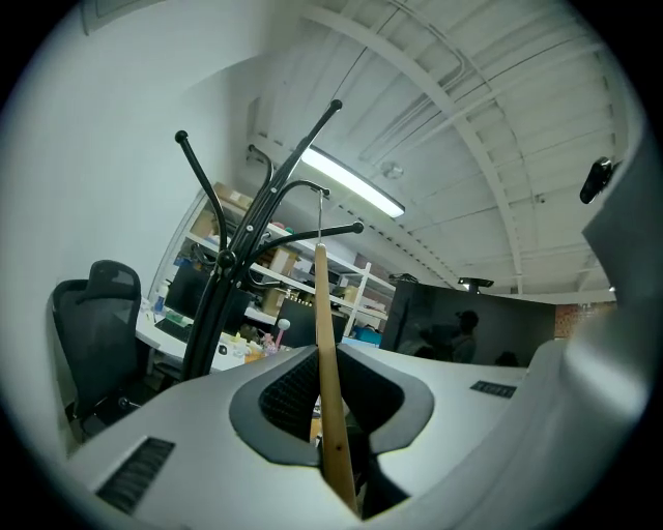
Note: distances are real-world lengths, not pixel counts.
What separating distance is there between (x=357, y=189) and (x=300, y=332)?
141.4 cm

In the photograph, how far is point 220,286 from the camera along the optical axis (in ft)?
0.77

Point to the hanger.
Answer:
[328, 353]

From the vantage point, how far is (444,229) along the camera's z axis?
2.11 metres

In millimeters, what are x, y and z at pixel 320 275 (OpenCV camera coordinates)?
(-9, 14, 145)

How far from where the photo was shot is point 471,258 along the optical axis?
2427 mm

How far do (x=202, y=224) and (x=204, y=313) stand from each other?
1.46 m

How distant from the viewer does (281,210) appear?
2491 millimetres

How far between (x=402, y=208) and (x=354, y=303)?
1215 mm

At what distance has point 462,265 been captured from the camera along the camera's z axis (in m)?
2.81

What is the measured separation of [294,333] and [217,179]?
178.3 cm

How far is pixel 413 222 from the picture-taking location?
2.28 metres

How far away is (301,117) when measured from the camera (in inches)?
50.19

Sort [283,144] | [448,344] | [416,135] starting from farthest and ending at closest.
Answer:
[283,144] > [416,135] > [448,344]

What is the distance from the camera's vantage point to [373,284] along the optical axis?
2.25 meters

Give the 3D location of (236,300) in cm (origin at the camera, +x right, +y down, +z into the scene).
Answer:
(-72.1, 30.8, 108.6)

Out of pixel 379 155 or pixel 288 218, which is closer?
pixel 379 155

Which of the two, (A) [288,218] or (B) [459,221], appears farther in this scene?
(A) [288,218]
